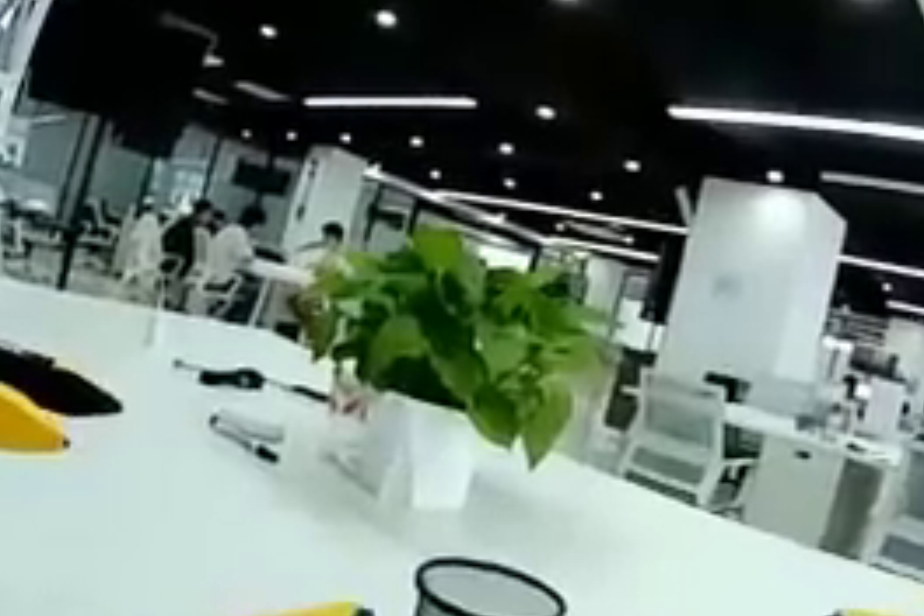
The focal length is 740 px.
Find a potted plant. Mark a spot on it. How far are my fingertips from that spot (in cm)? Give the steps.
Where the fingertips would meet: at (631, 587), depth: about 12.8 cm
Potted plant: at (460, 344), depth: about 79.0 cm
Forward = object depth - fingertip depth = 79.0 - 12.8 = 66.2 cm
Right of the fingertips: about -13.0 cm
Down from the fingertips: about 0.8 cm
Total distance = sqrt(forward^2 + right^2 + down^2) = sqrt(66.2^2 + (-13.0)^2 + 0.8^2) = 67.5 cm
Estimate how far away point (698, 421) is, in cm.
354.7
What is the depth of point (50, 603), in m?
0.348
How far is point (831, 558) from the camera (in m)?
1.070
